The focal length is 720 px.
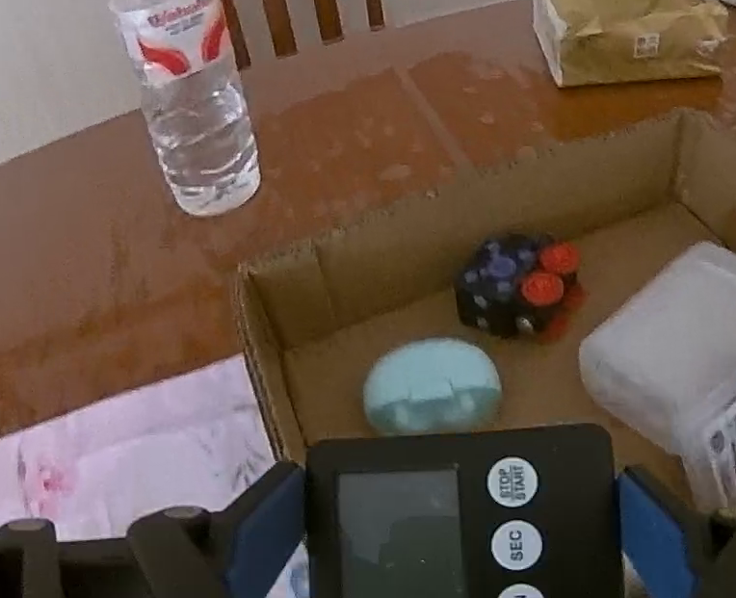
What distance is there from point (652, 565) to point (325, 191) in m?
0.366

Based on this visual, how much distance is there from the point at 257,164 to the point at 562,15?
235 millimetres

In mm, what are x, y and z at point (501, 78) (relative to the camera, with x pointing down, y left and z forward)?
(-164, -96, 508)

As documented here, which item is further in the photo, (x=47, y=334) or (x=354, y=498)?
(x=47, y=334)

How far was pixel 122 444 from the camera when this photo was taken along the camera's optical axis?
342 mm

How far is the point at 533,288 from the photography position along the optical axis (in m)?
0.318

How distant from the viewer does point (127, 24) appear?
356 mm

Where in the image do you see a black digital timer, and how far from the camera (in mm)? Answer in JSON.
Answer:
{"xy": [404, 549], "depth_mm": 139}

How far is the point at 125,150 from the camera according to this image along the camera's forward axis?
20.66 inches

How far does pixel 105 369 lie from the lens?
385 mm

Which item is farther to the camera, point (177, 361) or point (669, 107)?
point (669, 107)

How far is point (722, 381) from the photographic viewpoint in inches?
9.91

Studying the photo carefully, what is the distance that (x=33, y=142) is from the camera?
46.81 inches

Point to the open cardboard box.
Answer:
(276, 351)

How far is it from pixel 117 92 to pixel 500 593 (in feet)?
4.032

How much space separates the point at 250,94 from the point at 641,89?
11.73 inches

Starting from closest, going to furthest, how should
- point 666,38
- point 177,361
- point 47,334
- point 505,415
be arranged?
point 505,415, point 177,361, point 47,334, point 666,38

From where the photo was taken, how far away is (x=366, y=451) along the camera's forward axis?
5.89 inches

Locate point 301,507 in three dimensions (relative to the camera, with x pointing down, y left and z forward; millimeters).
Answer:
(42, 14, 140)
